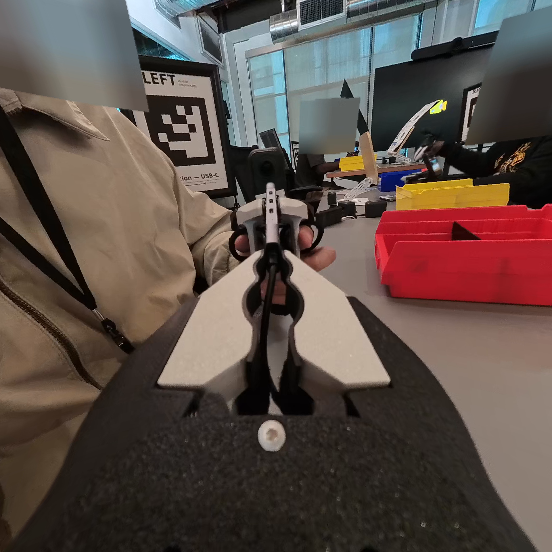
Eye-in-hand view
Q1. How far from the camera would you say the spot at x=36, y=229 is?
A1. ~23.8 centimeters

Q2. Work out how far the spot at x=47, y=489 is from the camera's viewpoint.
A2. ~21.1 centimeters

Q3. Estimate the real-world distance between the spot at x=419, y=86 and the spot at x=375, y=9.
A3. ~139.5 centimeters

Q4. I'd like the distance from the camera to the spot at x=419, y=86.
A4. ~295.4 centimeters

